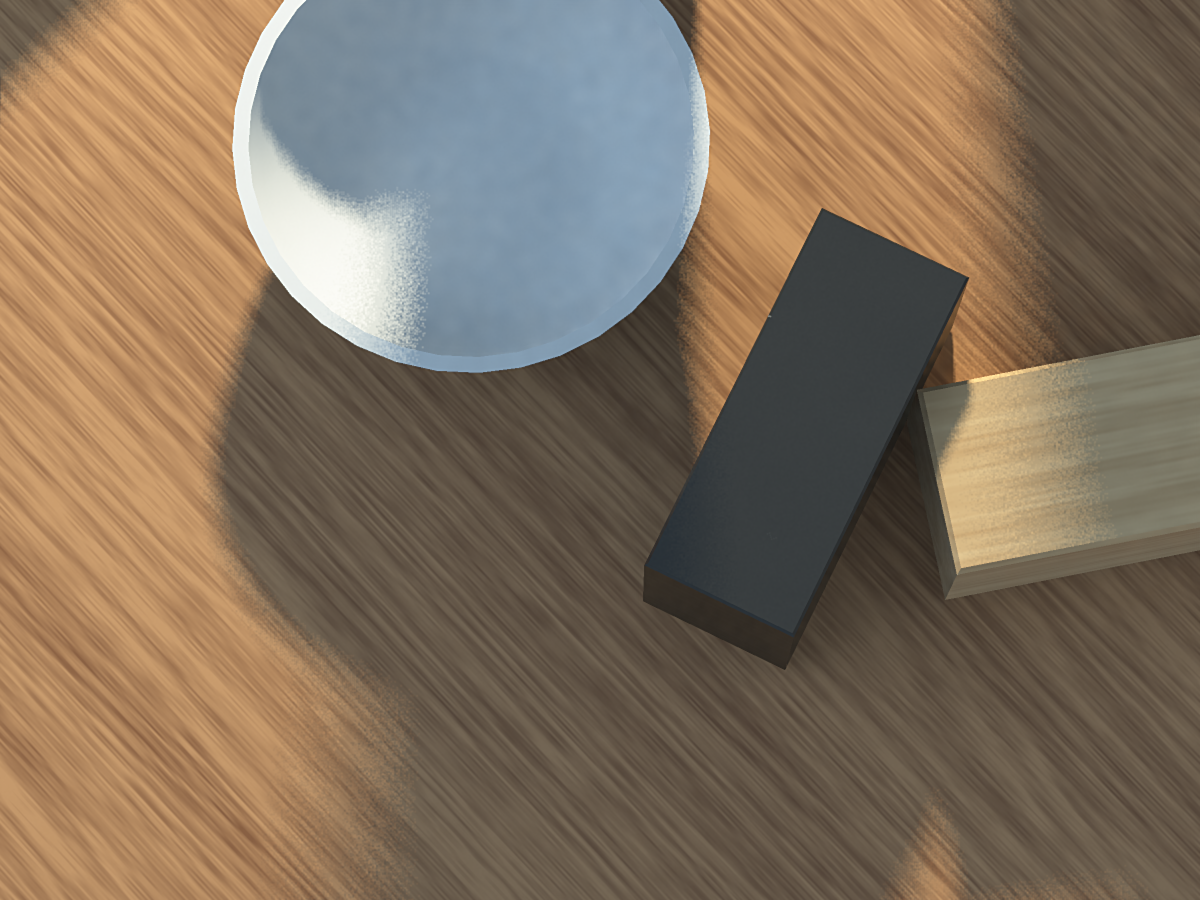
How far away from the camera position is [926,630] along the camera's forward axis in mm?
780

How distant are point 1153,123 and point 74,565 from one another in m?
0.226

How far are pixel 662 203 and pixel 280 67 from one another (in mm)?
77

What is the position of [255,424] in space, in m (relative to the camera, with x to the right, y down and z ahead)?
(-0.066, -0.005, 0.788)

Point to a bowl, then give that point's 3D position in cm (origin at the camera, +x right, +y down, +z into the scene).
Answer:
[471,169], at (-2.5, -5.4, 79.4)

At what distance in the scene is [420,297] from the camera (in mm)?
787

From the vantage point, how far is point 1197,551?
2.567ft

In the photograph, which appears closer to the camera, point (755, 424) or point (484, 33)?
point (755, 424)

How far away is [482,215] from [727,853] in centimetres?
13.2

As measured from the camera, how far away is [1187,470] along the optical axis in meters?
0.755

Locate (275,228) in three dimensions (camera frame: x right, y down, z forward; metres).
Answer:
(-0.061, -0.042, 0.771)

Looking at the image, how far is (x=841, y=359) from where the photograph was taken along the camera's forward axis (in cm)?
74.9

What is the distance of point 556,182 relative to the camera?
794 millimetres

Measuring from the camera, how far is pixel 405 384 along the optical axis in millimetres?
790

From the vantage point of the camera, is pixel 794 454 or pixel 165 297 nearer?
pixel 794 454

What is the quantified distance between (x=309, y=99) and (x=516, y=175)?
0.043 m

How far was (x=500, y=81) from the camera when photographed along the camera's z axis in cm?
79.8
